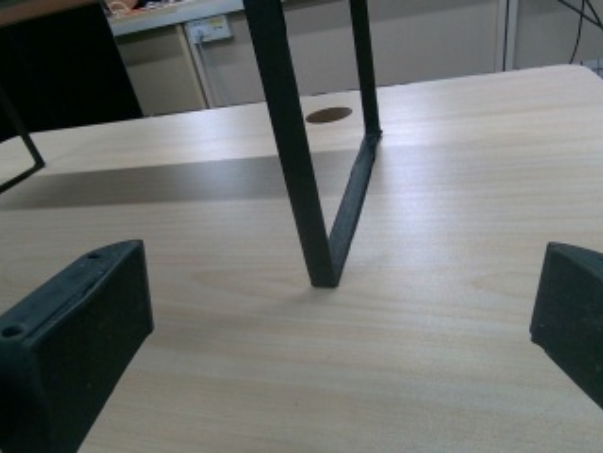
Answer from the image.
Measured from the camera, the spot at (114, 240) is 0.332 metres away.
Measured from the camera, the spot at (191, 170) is 0.429 metres away.
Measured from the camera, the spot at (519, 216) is 0.260 metres away.
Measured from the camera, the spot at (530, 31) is 1.264 metres away.
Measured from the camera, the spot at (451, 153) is 0.351 metres away.
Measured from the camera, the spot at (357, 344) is 0.197 metres away.
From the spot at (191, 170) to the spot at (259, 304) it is 0.238 metres.
